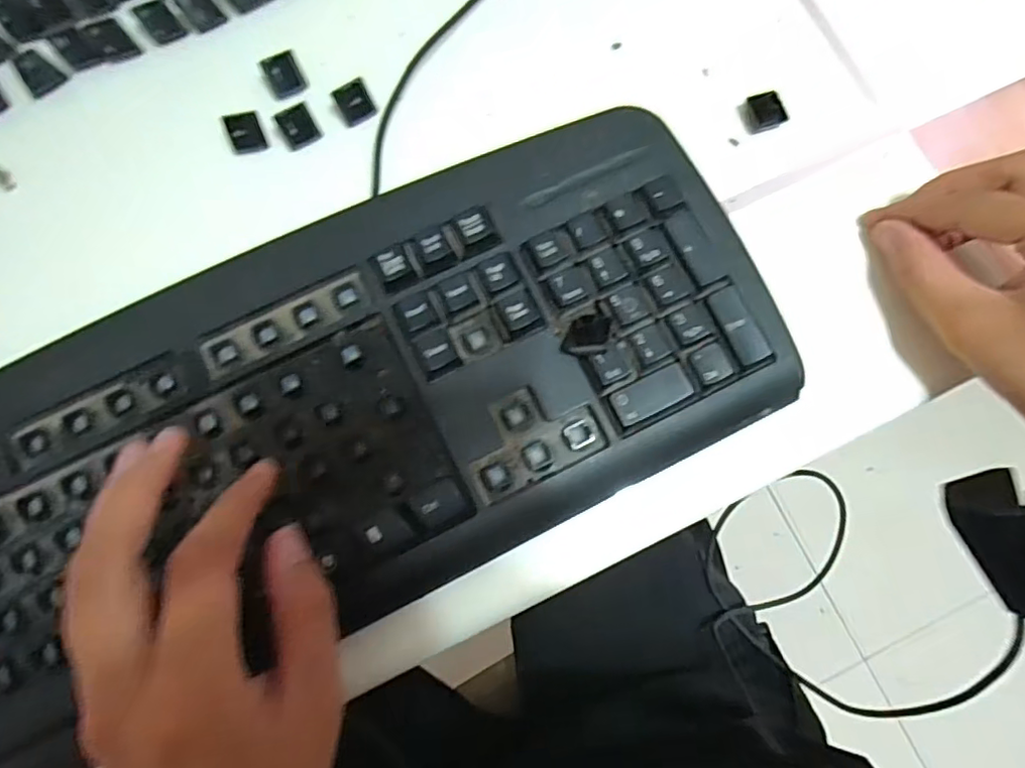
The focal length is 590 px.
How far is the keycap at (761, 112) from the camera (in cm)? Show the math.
Opposite edges: (741, 119), (783, 104)
Real size ≈ 2.2 cm
Size in the image = √((783 - 741)² + (119 - 104)²) = 45 px
Distance = focal length · real size / size in the image = 590 · 2.2 / 45 = 28.8 cm
